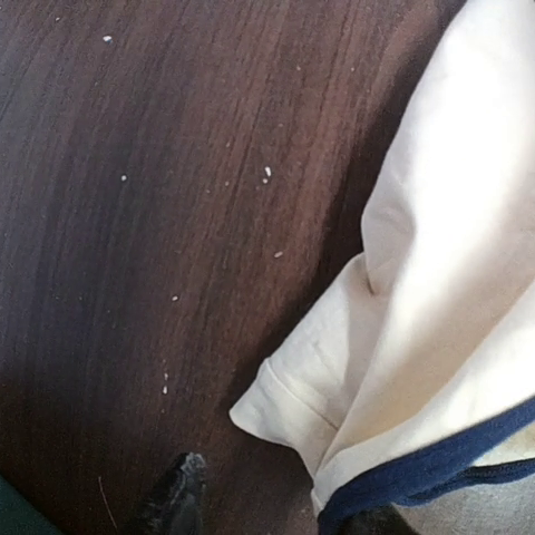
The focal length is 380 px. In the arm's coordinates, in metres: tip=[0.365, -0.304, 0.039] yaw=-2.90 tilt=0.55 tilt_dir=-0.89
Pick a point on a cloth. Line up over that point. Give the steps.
Cloth: at (446, 365)
Where the gripper would land: (280, 450)
Error right in the image ≈ 0.045 m
Error up in the image ≈ 0.031 m
Image right, in the arm's axes = (cos(yaw), sin(yaw)) = (cos(-2.90), sin(-2.90)) = (-0.971, -0.239)
Image up, in the arm's axes = (-sin(yaw), cos(yaw)) = (0.239, -0.971)
Move = error right × image right + error up × image up = 0.045 × (-0.971, -0.239) + 0.031 × (0.239, -0.971) = (-0.036, -0.041) m
Target = tip + move = (0.365, -0.304) + (-0.036, -0.041) = (0.329, -0.345) m
Distance to move = √((-0.036)² + (-0.041)²) = 0.055 m
Lined up before the move (within 0.02 m)? 0.055 ≥ 0.02, so no
